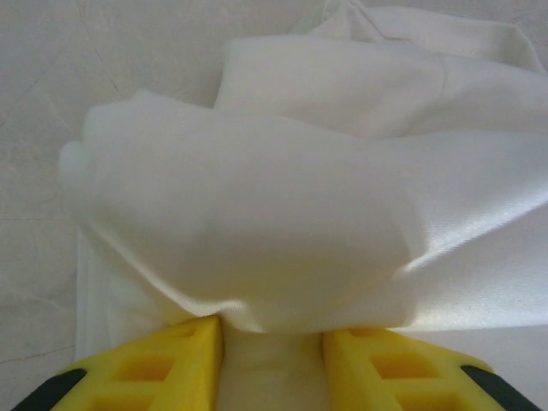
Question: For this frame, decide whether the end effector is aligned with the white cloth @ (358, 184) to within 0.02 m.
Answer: No.

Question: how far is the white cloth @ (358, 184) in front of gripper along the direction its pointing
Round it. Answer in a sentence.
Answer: The fingertips would come level with the white cloth @ (358, 184) after a forward move of 1 cm.

